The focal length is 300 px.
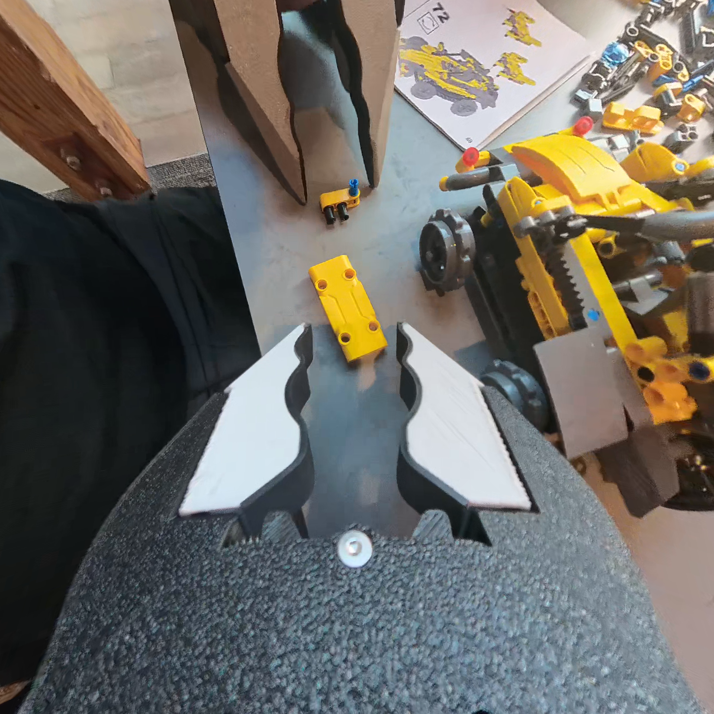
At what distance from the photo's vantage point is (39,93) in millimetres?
636

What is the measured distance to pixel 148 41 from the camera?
1.030m

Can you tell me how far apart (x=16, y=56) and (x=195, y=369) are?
846 millimetres

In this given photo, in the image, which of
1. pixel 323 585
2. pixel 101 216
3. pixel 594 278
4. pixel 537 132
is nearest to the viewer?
pixel 323 585

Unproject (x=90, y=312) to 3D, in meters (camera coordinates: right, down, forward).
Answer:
(-0.175, -0.029, 0.196)

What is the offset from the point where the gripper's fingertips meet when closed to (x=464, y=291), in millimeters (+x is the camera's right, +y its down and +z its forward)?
(62, -24, 19)

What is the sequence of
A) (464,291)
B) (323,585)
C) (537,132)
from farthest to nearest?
(537,132) > (464,291) > (323,585)

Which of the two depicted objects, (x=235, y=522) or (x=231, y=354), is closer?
(x=235, y=522)

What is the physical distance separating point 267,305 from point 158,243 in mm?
187

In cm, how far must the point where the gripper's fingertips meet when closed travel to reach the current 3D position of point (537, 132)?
18.0

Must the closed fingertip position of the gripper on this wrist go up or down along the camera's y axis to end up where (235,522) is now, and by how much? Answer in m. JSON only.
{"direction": "down", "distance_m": 0.047}

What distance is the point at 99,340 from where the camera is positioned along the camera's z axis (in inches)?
7.73

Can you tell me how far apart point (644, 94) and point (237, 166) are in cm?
27.2

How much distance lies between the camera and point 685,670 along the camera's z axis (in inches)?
5.46

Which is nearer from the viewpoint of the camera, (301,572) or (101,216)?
(301,572)

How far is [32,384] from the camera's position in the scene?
0.513ft

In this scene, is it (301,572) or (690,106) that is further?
(690,106)

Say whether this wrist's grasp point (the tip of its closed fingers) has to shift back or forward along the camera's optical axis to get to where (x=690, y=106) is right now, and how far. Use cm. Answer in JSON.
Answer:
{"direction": "forward", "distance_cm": 3.6}

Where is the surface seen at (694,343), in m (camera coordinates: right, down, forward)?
(0.098, -0.004, 0.087)

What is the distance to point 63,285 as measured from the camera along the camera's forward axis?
18.6 cm

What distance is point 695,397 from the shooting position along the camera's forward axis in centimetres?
9.9

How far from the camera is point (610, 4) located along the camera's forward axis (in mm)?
214

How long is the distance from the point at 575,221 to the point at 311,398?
5.33 inches

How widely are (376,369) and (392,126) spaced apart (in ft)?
0.514

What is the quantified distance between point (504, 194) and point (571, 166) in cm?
2.9

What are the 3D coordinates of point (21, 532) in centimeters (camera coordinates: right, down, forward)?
(-17.4, 9.1, 15.5)

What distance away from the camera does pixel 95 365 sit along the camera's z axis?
0.188 m
